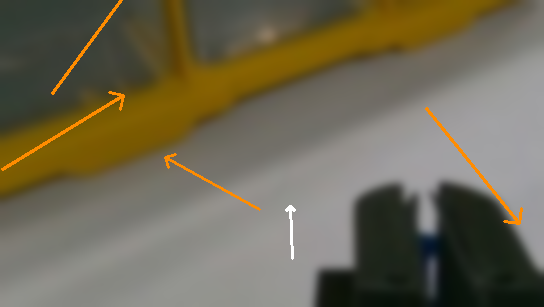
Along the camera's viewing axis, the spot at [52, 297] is 246 mm out.
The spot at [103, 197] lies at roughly 283 mm from the camera.
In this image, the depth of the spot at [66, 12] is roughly 259 mm.
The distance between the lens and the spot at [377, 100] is 328 mm.
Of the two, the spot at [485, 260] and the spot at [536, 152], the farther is the spot at [536, 152].
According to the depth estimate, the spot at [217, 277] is 249 mm from the camera.
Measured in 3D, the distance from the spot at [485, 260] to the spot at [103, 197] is 228 mm.
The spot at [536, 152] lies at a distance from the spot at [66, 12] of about 222 mm.
